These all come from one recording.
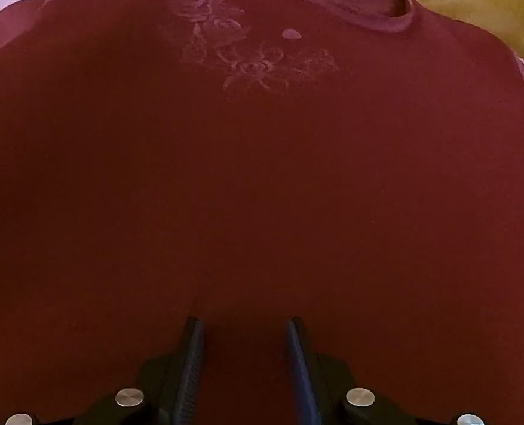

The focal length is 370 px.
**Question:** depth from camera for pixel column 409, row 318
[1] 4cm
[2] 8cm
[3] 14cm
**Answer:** [3] 14cm

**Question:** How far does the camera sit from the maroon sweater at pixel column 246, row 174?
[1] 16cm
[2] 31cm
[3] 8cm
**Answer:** [1] 16cm

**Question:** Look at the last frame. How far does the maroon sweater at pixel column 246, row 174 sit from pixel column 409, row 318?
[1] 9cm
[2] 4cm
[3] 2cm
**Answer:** [1] 9cm

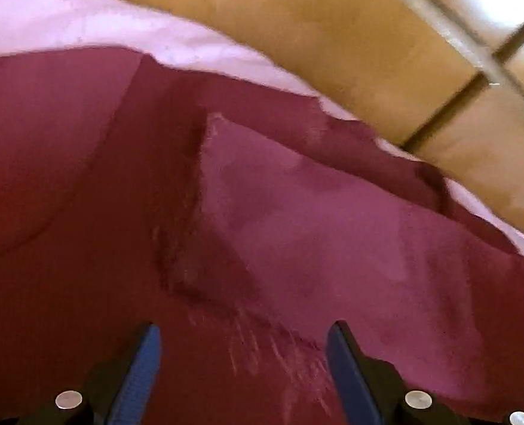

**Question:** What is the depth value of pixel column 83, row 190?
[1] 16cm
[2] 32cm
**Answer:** [1] 16cm

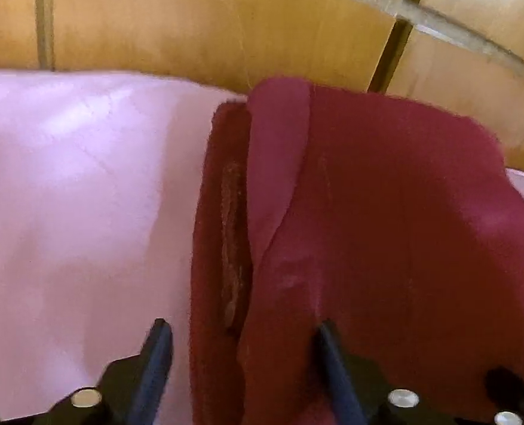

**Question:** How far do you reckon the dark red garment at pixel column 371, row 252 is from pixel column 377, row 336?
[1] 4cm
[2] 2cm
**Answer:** [1] 4cm

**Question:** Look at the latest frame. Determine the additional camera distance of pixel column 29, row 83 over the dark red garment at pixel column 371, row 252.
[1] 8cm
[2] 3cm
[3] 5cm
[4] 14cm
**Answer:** [4] 14cm

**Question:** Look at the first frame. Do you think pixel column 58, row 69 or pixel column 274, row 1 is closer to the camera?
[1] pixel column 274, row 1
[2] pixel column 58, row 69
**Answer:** [2] pixel column 58, row 69

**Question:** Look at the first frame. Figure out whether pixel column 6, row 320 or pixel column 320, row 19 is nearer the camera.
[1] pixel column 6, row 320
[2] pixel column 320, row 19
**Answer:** [1] pixel column 6, row 320

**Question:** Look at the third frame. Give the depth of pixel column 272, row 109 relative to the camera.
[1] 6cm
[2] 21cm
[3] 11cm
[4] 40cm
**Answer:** [2] 21cm

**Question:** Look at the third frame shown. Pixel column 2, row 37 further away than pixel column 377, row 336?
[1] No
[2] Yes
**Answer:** [2] Yes

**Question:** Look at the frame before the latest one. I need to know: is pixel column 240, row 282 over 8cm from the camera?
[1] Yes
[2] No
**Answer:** [1] Yes

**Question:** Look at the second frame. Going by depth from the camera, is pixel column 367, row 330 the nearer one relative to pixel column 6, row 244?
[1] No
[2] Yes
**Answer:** [1] No

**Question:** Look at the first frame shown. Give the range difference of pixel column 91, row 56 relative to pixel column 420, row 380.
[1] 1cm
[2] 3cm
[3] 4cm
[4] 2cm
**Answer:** [3] 4cm

